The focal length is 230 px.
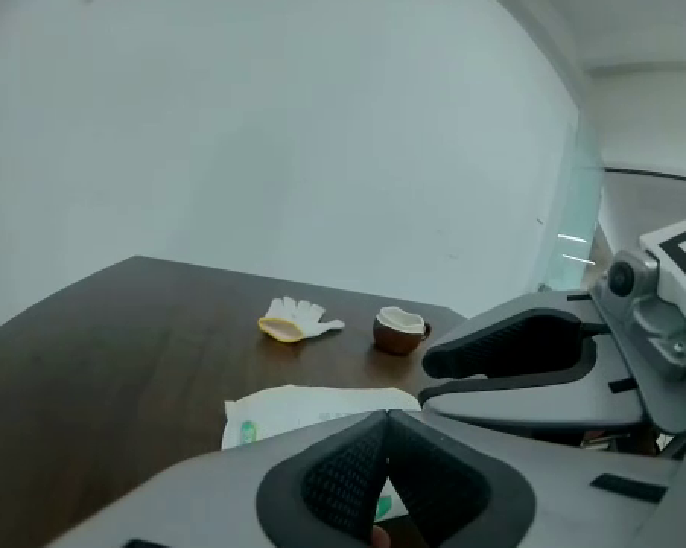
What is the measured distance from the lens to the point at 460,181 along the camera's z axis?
0.940m

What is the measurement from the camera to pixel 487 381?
86 mm

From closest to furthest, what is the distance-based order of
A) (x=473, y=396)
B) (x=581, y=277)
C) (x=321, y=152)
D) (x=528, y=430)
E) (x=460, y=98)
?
(x=528, y=430) < (x=473, y=396) < (x=321, y=152) < (x=460, y=98) < (x=581, y=277)

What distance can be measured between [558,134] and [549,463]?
2.181 metres

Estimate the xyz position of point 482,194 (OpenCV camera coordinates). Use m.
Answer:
(0.682, -0.422, 1.001)

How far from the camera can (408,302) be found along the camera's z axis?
3.059 feet

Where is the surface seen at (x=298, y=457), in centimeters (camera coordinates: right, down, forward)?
(-1.6, 5.6, 5.9)

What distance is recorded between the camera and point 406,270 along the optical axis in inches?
37.18

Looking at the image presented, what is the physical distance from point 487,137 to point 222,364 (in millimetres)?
1350

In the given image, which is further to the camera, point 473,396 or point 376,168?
point 376,168

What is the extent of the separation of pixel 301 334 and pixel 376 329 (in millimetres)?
139

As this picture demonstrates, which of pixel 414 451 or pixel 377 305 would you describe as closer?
pixel 414 451

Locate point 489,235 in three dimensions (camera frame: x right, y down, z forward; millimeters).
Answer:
(767, -227, 1072)

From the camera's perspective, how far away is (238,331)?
37.7 cm

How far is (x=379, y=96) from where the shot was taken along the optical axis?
2.443ft

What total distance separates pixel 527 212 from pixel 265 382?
1.620 metres

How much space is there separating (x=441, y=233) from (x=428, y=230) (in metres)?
0.083

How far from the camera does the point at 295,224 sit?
76.3 centimetres

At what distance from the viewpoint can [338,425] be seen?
88 millimetres

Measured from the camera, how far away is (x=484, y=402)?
7.8 cm

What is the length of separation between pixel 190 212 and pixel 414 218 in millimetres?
787

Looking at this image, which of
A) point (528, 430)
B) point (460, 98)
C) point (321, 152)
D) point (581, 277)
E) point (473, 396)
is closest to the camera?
point (528, 430)

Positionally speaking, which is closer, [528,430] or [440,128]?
[528,430]
